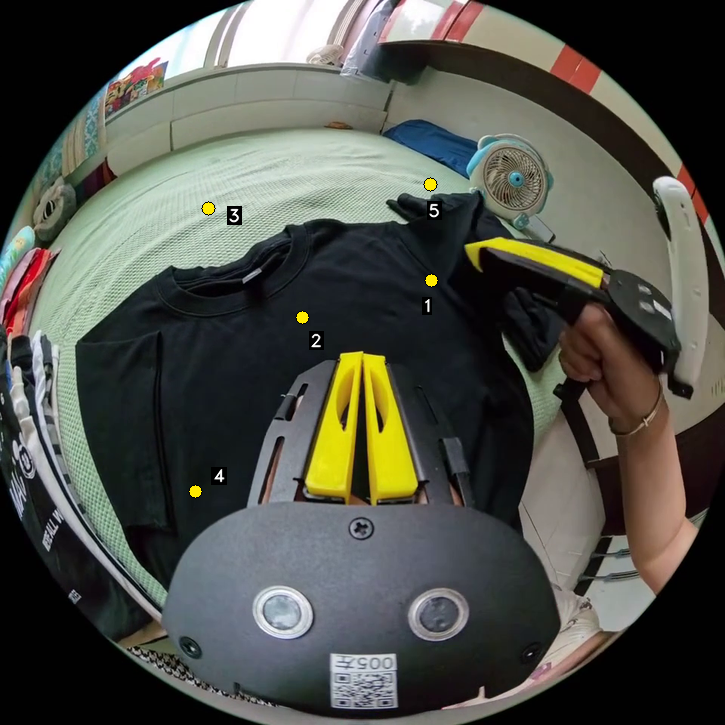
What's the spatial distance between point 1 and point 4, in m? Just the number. 0.399
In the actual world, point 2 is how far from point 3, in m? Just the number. 0.368
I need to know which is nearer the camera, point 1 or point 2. point 2
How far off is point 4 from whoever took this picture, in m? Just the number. 0.148
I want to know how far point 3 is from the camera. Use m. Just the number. 0.282
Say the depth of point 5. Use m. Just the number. 0.541
